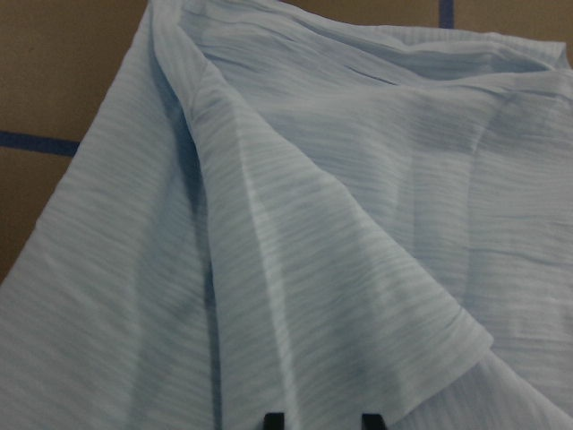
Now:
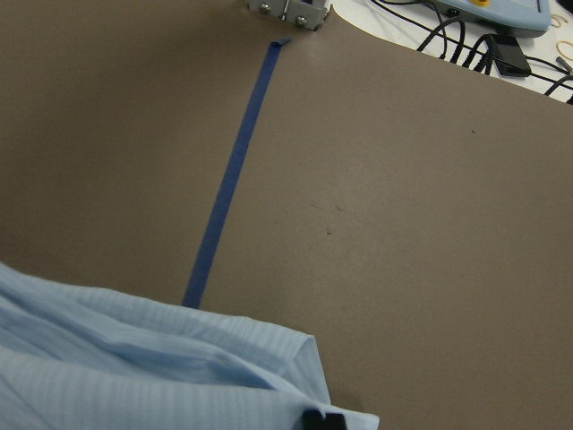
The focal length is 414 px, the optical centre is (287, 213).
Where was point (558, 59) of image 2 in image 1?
out of view
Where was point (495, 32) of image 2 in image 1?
out of view
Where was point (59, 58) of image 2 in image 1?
out of view
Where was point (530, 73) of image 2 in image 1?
out of view
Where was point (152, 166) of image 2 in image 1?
out of view
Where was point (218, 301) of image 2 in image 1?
[479, 31]
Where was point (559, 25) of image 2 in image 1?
out of view
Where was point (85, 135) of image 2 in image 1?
out of view
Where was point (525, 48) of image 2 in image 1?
out of view
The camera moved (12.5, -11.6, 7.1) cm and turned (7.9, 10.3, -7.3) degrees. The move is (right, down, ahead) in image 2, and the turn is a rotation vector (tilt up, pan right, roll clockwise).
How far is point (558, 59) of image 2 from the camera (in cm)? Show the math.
Same point in image 1: out of view, so can't triangulate
Depth by eye: about 62.9 cm
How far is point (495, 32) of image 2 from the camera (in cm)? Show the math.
Same point in image 1: out of view, so can't triangulate
Depth by eye: about 61.3 cm
